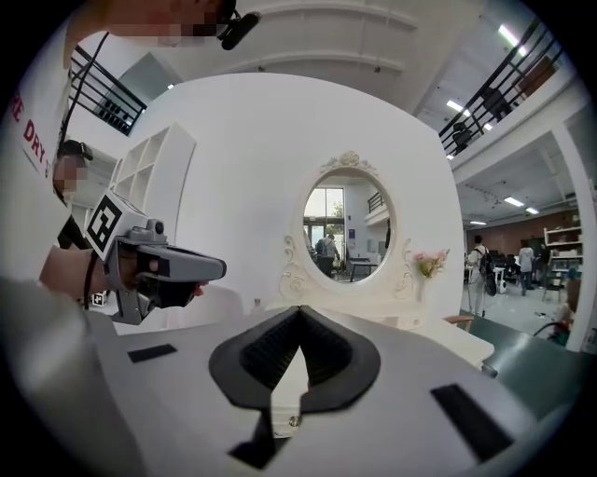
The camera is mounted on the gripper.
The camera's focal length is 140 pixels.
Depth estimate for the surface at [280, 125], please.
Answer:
~76.7 cm.
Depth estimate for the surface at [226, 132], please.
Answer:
~82.0 cm.
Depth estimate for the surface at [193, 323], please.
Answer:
~62.5 cm.
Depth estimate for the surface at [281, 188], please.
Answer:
~73.3 cm.
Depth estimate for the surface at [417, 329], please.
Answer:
~45.0 cm.
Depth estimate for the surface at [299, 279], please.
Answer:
~62.9 cm.
